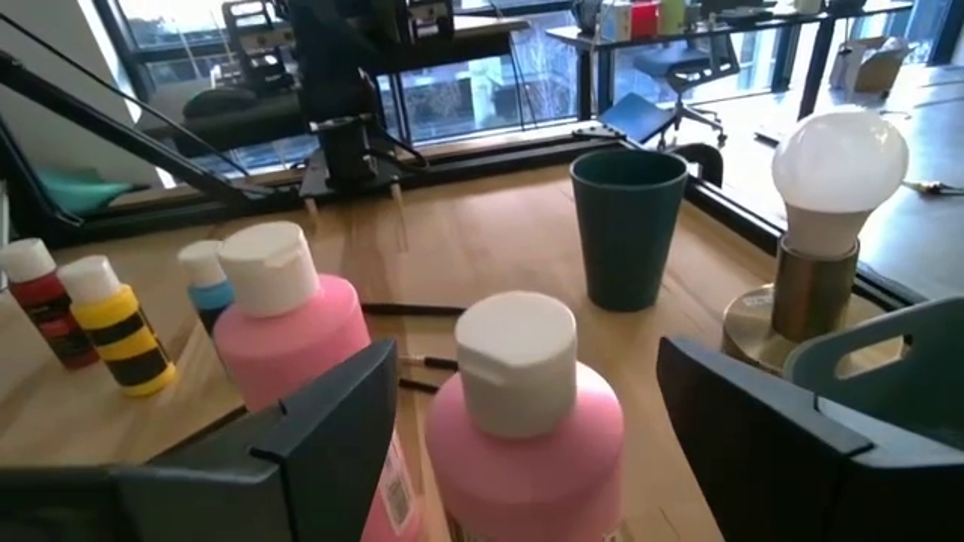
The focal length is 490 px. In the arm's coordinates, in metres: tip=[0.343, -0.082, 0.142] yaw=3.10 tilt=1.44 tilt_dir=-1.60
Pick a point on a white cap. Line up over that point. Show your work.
White cap: pixel (517, 325)
Where the gripper would land: (539, 353)
Error right in the picture ≈ -0.004 m
Error up in the picture ≈ -0.002 m
Picture right, in the arm's axes = (cos(yaw), sin(yaw)) = (cos(3.10), sin(3.10)) = (-0.999, 0.042)
Picture up, in the arm's axes = (-sin(yaw), cos(yaw)) = (-0.042, -0.999)
Move = error right * picture right + error up * picture up = -0.004 * (-0.999, 0.042) + (-0.002) * (-0.042, -0.999) = (0.004, 0.002) m
Goal = tip + move = (0.343, -0.082) + (0.004, 0.002) = (0.347, -0.080) m
Length of the move = sqrt(0.004^2 + 0.002^2) = 0.004 m
Already lined up (within 0.02 m)? 0.004 < 0.02, so yes
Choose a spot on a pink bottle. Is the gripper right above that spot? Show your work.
Pink bottle: pixel (523, 431)
Where the gripper would land: (539, 353)
Error right in the picture ≈ -0.004 m
Error up in the picture ≈ -0.013 m
Picture right, in the arm's axes = (cos(yaw), sin(yaw)) = (cos(3.10), sin(3.10)) = (-0.999, 0.042)
Picture up, in the arm's axes = (-sin(yaw), cos(yaw)) = (-0.042, -0.999)
Move = error right * picture right + error up * picture up = -0.004 * (-0.999, 0.042) + (-0.013) * (-0.042, -0.999) = (0.005, 0.013) m
Goal = tip + move = (0.343, -0.082) + (0.005, 0.013) = (0.348, -0.069) m
Length of the move = sqrt(0.005^2 + 0.013^2) = 0.014 m
Lined up (within 0.02 m)? 0.014 < 0.02, so yes
